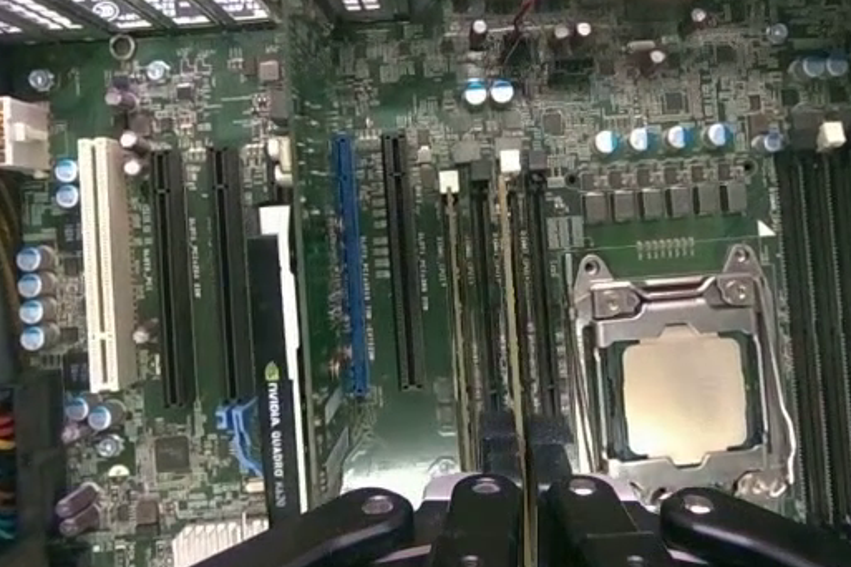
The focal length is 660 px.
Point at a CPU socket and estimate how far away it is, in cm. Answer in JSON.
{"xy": [679, 390], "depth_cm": 23.2}
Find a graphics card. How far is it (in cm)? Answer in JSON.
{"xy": [276, 347], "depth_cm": 16.6}
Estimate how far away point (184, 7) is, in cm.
21.5
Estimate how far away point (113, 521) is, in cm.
22.9
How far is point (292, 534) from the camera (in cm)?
9.7
